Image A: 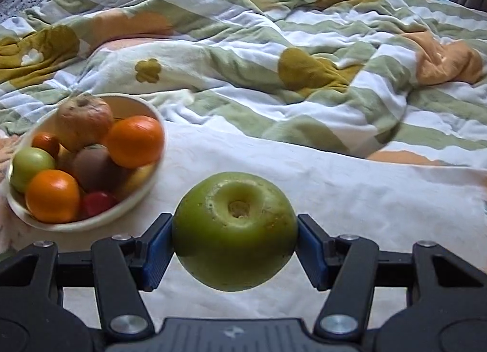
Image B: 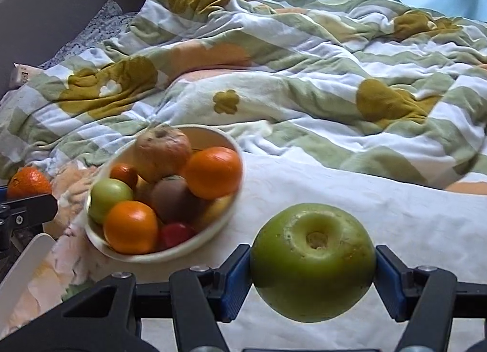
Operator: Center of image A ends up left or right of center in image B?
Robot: Right
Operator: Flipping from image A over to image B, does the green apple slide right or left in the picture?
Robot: Right
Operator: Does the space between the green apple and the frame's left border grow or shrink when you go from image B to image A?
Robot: Shrink
